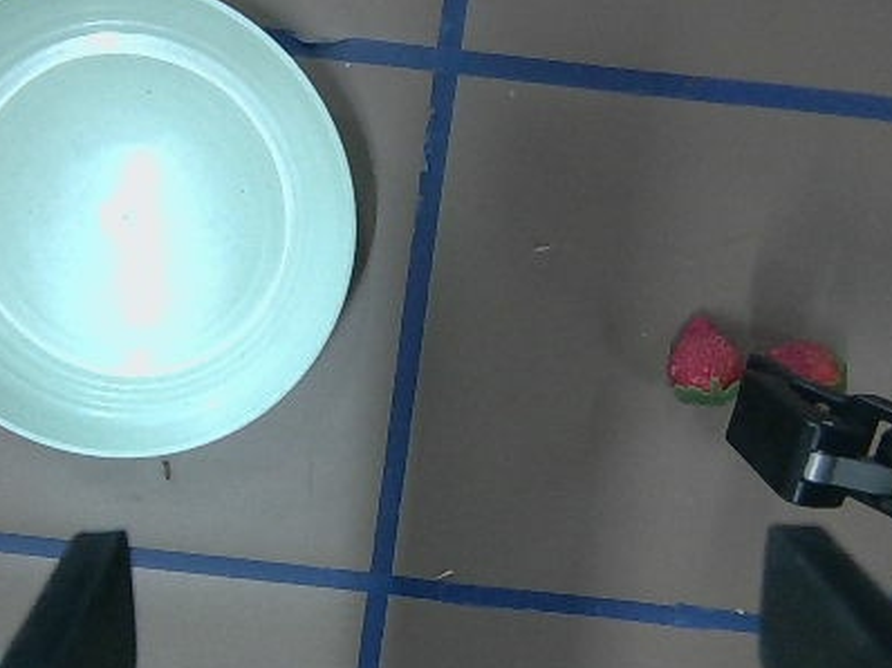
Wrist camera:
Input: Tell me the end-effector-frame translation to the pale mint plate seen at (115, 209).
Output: 12.6 cm to the left / 1.6 cm up / 28.9 cm forward
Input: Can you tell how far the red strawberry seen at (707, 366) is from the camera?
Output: Approx. 43.3 cm
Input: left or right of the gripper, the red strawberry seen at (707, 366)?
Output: Right
